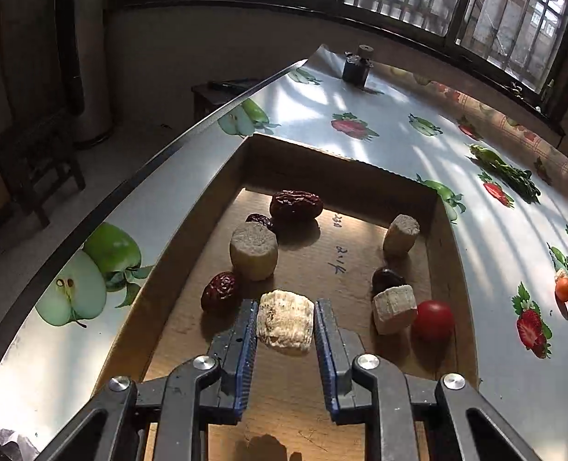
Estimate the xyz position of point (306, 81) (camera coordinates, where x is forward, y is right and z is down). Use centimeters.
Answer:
(50.1, 4.3, -29.1)

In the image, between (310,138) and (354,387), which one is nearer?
(354,387)

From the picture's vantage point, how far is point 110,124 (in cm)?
155.7

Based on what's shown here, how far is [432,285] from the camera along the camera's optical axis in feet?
0.719

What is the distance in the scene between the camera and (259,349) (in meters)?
0.164

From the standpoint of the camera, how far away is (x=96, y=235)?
0.174 metres

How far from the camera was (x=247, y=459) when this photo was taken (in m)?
0.117

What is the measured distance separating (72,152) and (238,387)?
5.188ft

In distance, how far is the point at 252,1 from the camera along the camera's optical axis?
1.107 m

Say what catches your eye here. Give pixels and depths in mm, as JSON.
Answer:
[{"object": "cardboard box", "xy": [449, 236], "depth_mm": 221}]

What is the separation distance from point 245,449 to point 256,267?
114 mm

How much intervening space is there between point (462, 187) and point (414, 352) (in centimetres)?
27.9

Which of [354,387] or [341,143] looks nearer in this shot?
[354,387]

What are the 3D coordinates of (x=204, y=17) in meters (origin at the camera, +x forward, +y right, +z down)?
(1.103, -0.402, -1.074)

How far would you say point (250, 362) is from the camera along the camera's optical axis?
8.7 centimetres

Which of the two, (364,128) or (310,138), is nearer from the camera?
(310,138)

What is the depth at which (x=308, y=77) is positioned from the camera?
20.50 inches

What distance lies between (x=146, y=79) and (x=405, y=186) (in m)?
1.737
